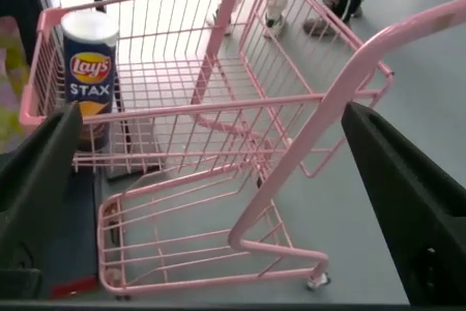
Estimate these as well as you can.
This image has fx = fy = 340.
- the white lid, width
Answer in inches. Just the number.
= 2.6
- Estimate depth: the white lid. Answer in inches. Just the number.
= 15.8
